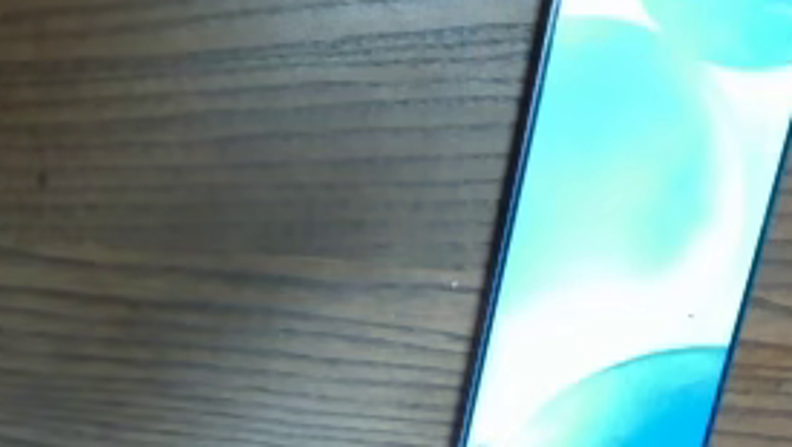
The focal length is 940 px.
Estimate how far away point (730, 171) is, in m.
0.257
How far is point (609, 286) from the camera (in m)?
0.262
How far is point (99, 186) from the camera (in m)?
0.245
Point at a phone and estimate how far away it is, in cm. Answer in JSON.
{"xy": [675, 47], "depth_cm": 24.7}
